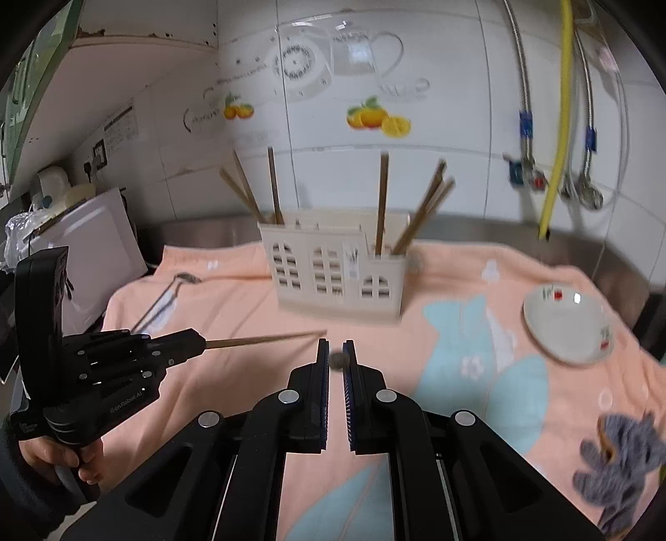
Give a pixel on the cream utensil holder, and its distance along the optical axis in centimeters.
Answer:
[339,279], 32.8 centimeters

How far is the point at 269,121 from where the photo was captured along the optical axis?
366 mm

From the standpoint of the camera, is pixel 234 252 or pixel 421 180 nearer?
pixel 421 180

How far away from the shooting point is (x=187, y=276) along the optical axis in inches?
17.82

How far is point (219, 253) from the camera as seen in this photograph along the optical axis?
0.51 m

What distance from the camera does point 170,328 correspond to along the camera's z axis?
14.72 inches

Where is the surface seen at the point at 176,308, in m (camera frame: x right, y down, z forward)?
(-0.296, 0.048, 0.421)

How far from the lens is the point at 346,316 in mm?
362

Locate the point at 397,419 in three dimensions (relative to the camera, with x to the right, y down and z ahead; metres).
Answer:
(0.019, 0.040, 0.067)

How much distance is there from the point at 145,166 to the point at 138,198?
0.11 m

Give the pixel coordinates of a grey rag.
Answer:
[620, 465]

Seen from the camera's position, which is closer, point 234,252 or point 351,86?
point 351,86

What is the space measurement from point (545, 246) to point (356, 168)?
1.201 feet

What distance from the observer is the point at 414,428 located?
63mm

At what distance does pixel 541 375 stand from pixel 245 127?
1.962ft

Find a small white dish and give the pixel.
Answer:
[568, 328]

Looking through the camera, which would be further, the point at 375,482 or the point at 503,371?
the point at 503,371

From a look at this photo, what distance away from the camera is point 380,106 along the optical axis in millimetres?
318

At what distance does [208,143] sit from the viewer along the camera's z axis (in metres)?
0.41

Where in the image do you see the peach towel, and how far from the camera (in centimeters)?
(233, 308), 40.8 centimeters

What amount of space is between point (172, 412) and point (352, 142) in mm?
463
